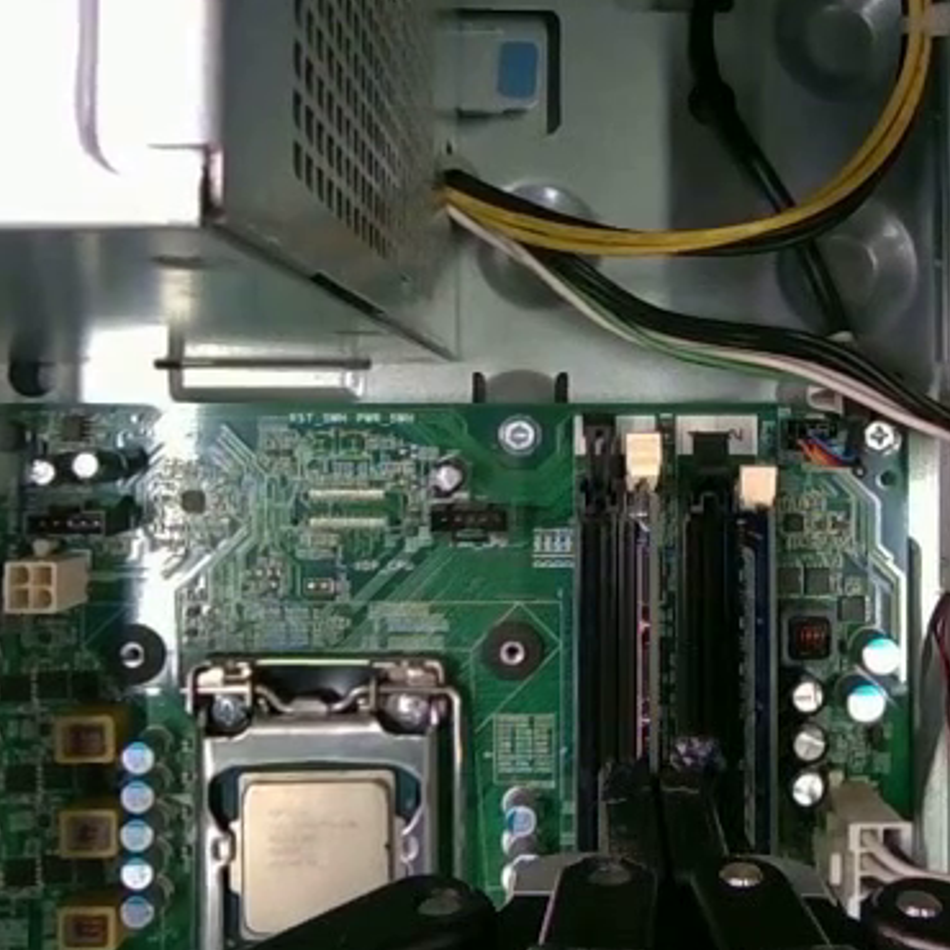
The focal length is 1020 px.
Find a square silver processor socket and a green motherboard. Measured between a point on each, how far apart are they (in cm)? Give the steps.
Square silver processor socket: pixel (314, 830), depth ≈ 19.6 cm
Green motherboard: pixel (114, 661), depth ≈ 20.1 cm
Difference across the image ≈ 5.2 cm
Depth difference = 20.1 - 19.6 = 0.5 cm
Distance = √(difference across the image² + depth difference²) = √(5.2² + 0.5²) = 5.2 cm
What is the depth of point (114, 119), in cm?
6.3
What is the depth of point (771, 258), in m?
0.22
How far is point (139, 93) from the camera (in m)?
0.06
